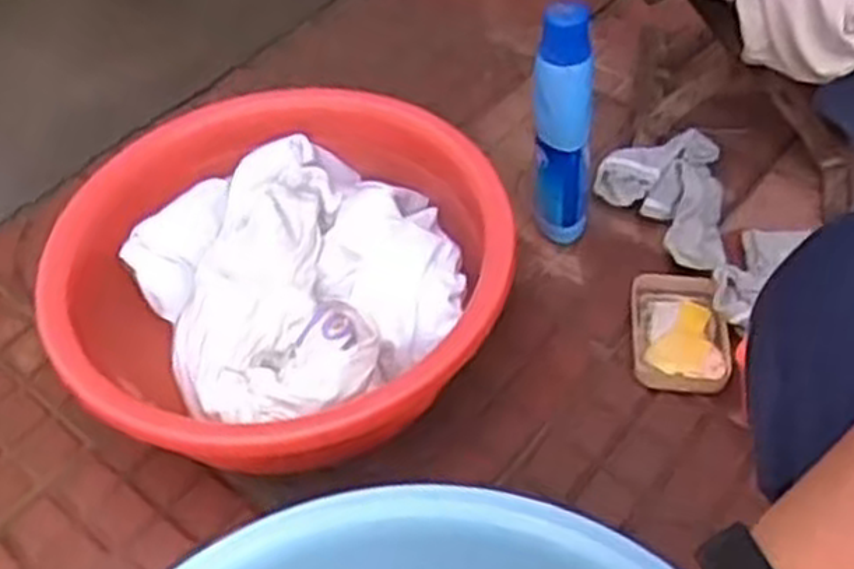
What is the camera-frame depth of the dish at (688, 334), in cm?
91.2
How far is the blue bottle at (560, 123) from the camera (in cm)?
94.5
